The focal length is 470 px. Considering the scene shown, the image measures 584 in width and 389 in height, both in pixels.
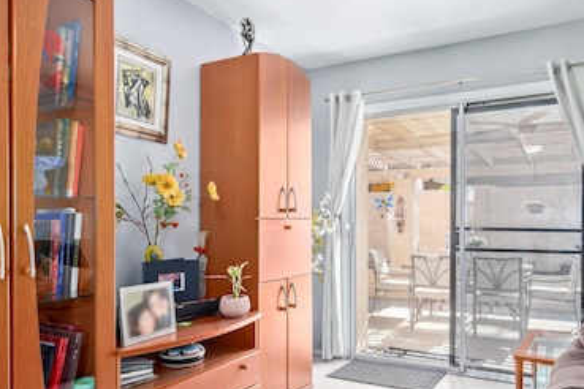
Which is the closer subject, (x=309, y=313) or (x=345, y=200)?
(x=309, y=313)

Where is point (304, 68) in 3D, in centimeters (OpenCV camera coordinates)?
(13, -114, 432)

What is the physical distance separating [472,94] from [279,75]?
1540 millimetres

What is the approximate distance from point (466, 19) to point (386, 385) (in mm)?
2660

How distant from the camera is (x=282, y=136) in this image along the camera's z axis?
3.12m

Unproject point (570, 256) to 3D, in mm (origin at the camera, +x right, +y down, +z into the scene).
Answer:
(2054, 460, 3244)

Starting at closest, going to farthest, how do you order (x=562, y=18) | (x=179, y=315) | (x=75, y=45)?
(x=75, y=45)
(x=179, y=315)
(x=562, y=18)

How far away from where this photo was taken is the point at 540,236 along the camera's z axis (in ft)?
11.0

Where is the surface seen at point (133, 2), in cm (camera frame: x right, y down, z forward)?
(-87, -107, 275)

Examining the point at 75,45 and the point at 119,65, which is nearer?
the point at 75,45

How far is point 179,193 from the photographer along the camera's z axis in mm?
2502

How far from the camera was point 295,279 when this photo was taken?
321cm

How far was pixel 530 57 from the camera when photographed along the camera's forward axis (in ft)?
10.8

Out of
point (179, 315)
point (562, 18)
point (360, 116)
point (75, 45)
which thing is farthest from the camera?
point (360, 116)

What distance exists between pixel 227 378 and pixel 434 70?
2.77 metres

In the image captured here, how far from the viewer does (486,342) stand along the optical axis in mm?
3584

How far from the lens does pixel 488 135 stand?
3584mm

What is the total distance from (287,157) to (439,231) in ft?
5.24

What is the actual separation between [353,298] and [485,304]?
1.11 m

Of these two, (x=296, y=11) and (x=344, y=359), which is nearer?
(x=296, y=11)

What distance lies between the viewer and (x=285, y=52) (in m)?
3.93

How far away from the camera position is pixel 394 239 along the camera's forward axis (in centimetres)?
423

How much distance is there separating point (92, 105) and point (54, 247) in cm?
58
